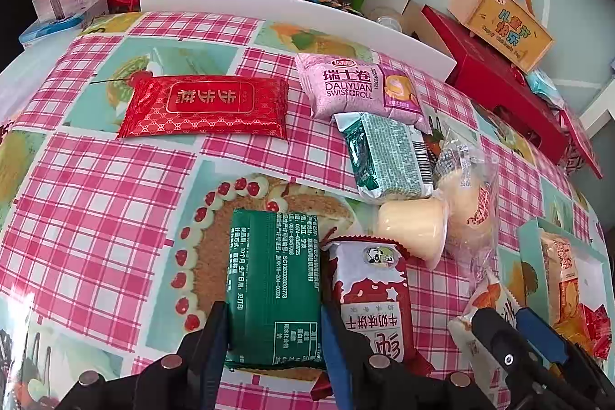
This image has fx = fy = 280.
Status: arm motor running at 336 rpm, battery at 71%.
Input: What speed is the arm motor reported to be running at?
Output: The arm motor is reported to be running at 336 rpm.
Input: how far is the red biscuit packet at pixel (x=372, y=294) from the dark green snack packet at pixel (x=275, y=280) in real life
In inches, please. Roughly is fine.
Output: Somewhere around 2 inches.
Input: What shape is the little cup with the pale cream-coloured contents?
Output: It is a round, tapered cup with a wider rim at one end.
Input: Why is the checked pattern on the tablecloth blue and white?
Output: It's pink and white, not blue.
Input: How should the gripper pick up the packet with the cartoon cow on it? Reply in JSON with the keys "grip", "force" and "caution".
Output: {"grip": "close the fingers across the middle of the packet", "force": "gentle", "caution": "the contents may be brittle and could crumble if squeezed"}
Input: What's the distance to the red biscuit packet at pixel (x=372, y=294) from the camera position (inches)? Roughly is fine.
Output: The red biscuit packet at pixel (x=372, y=294) sits about 5 inches away.
